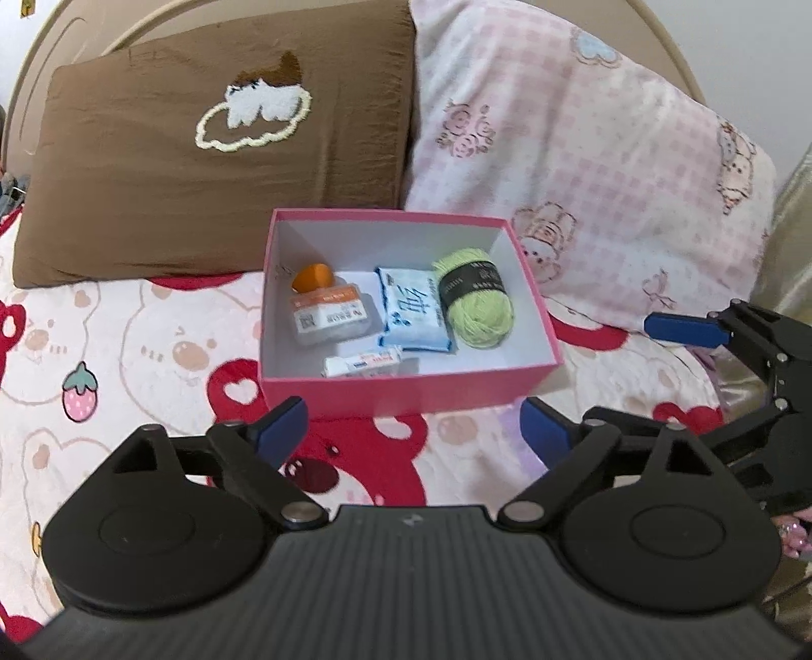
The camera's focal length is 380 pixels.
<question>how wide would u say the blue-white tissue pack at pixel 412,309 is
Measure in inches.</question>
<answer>2.8 inches</answer>
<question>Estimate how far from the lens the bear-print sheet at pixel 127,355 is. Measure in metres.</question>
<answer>0.365 metres</answer>
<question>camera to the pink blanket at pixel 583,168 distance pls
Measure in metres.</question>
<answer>0.425 metres</answer>
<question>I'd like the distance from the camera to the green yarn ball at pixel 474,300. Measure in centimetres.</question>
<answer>42.7 centimetres</answer>
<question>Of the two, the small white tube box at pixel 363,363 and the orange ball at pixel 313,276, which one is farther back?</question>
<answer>The orange ball</answer>
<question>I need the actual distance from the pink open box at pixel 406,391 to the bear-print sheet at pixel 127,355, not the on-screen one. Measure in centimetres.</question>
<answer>34.2 centimetres</answer>
